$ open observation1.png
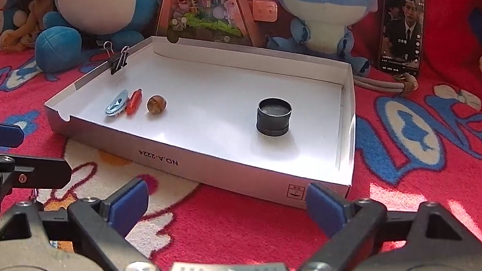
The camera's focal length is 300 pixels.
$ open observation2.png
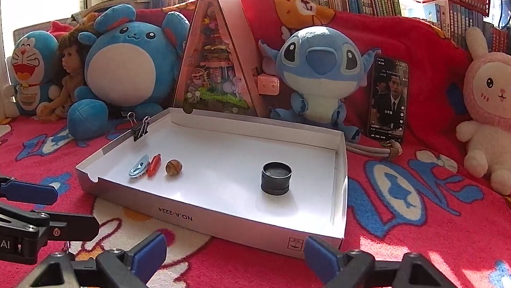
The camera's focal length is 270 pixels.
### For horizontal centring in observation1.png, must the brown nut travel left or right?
right

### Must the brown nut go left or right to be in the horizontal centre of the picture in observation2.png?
right

